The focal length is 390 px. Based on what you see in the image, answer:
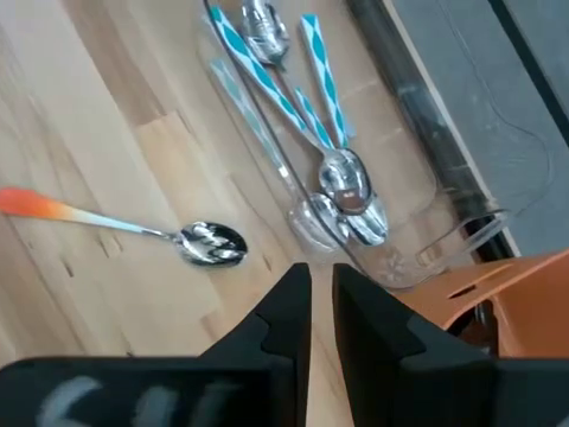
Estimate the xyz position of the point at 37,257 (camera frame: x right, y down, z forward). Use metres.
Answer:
(-0.167, 0.030, 0.257)

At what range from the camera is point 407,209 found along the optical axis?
0.340 meters

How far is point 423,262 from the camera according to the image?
33.9 cm

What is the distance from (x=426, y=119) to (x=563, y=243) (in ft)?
4.805

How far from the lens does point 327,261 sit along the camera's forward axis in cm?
31.5

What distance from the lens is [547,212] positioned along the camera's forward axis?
144.8cm

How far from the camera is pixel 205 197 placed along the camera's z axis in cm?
29.4

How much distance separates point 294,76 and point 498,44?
1546mm

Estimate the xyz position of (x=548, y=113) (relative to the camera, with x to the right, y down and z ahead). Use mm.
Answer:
(1059, -402, 1520)

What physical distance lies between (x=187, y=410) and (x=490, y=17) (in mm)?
1863

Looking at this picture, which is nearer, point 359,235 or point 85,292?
point 85,292

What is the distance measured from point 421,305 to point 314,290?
8.5 cm

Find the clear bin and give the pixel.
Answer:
(376, 255)

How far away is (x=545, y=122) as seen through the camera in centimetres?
150.9

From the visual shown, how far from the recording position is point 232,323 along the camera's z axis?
0.945 ft

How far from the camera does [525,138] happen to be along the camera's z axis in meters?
1.470

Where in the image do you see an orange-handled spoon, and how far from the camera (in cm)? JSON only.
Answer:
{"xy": [120, 225], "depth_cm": 27.2}

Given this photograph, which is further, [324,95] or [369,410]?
[324,95]
